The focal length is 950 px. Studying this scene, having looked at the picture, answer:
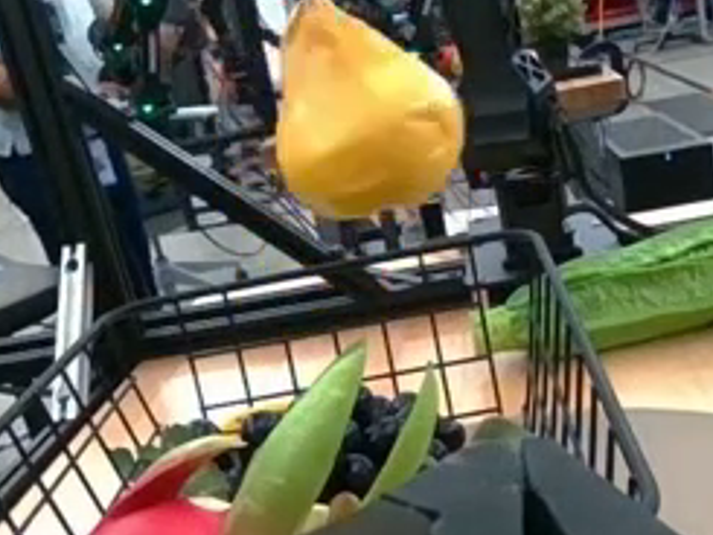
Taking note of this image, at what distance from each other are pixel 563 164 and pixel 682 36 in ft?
16.320

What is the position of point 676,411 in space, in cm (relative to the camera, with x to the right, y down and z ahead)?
(17.7, 7.9, 50.3)

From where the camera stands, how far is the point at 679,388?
534 millimetres

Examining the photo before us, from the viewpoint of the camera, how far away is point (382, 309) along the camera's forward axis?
0.812 metres

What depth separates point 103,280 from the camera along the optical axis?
0.795 meters

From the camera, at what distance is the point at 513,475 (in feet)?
0.301

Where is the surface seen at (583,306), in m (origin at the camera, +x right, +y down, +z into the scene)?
(0.154, 0.027, 0.625)

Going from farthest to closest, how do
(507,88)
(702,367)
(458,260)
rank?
(458,260) → (507,88) → (702,367)

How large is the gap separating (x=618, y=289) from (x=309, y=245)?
31.1cm

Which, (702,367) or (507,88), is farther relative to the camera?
(507,88)

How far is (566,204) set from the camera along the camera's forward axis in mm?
764

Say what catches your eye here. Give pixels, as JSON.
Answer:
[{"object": "yellow fruit", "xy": [368, 109]}]

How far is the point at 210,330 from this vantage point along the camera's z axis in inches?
32.92

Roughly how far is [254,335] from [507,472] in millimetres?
738

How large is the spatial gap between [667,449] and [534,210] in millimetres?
325

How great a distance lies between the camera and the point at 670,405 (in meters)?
0.515

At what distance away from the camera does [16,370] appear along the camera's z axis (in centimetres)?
91.4
